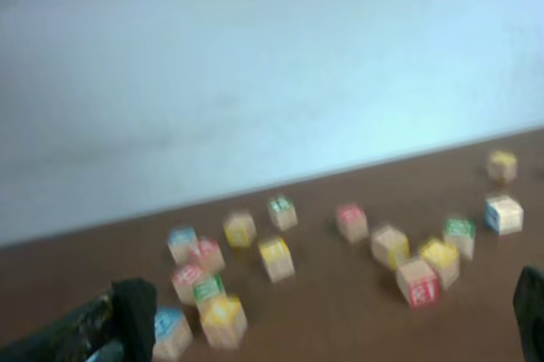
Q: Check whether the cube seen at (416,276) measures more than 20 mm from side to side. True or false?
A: True.
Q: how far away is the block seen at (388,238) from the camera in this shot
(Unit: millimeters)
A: About 401 mm.
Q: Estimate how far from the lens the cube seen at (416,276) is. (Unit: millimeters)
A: About 340 mm.
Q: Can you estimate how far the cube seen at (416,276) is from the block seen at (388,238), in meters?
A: About 0.068 m.
